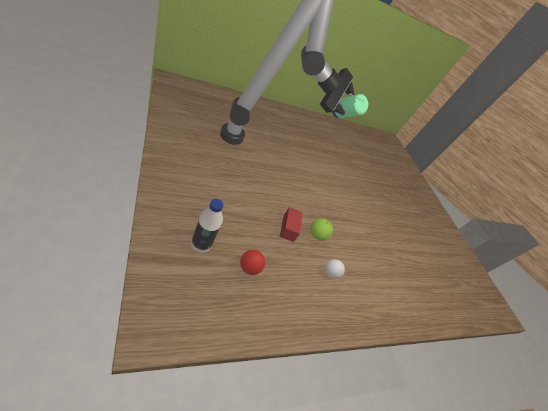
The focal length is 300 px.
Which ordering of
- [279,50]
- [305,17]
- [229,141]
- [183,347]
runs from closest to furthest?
[183,347], [305,17], [279,50], [229,141]

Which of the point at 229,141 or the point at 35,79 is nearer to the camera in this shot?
the point at 229,141

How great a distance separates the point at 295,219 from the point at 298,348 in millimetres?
367

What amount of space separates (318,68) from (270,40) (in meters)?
0.44

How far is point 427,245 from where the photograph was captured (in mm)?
1193

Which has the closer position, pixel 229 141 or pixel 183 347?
pixel 183 347

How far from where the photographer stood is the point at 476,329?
1.00 m

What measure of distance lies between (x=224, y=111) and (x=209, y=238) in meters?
0.69

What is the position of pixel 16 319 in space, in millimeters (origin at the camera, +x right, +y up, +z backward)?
(-1010, -448, -1174)

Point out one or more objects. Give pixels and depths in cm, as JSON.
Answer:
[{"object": "jar", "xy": [353, 106], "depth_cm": 99.8}, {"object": "block", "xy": [291, 225], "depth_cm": 91.1}, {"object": "ball", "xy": [252, 262], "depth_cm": 75.7}]

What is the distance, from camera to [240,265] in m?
0.78

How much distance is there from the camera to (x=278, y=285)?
813 millimetres

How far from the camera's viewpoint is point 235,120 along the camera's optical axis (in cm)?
105.3

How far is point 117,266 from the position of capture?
57.08 inches

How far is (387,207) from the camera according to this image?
49.53 inches

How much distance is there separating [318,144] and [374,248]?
21.75 inches

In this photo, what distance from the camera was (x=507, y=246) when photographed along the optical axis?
213.3 centimetres

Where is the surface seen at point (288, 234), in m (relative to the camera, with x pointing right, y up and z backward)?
(0.043, -0.089, -0.913)
